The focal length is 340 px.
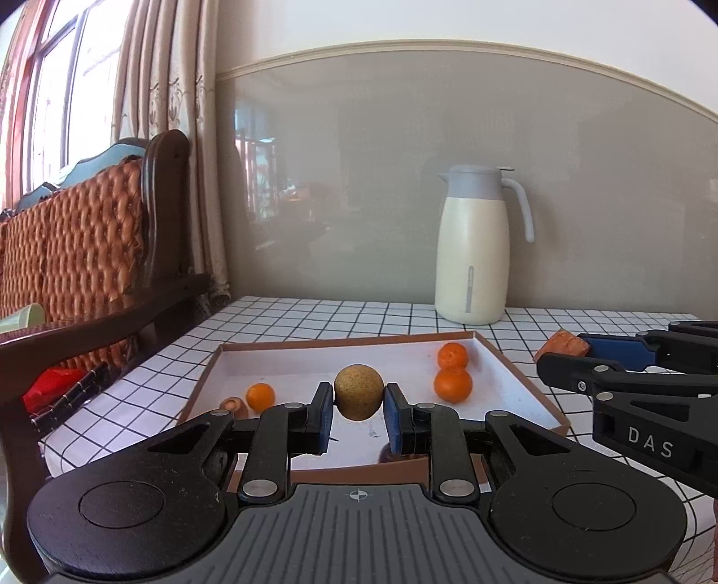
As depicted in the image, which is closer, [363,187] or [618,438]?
[618,438]

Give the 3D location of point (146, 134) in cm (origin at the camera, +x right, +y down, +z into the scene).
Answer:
(-51.8, -42.6, 61.5)

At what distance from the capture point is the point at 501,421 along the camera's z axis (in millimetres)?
89

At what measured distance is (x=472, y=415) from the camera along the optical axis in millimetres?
325

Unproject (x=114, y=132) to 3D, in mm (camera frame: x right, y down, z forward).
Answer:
(-647, -470, 618)

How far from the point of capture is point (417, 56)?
54.2 cm

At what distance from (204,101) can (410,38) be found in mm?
473

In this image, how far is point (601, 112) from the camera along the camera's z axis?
48.9cm

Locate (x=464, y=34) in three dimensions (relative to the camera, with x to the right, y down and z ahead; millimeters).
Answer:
(225, -587, 510)

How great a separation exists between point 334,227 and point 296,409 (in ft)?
2.055

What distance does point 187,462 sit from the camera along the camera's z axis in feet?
0.211

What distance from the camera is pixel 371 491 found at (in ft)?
0.199

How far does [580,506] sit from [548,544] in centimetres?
1.3

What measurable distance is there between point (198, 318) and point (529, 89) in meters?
0.885

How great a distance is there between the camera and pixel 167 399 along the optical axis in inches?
13.69

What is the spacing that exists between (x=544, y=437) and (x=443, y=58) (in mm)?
725

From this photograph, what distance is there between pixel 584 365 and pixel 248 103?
795 mm

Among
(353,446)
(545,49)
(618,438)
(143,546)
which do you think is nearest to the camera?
(143,546)

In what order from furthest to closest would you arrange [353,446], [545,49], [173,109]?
[173,109] > [545,49] > [353,446]

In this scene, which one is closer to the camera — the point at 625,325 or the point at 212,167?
the point at 625,325

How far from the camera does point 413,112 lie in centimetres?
58.7

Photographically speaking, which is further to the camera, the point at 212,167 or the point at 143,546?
the point at 212,167

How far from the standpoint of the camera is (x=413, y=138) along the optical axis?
0.605 m
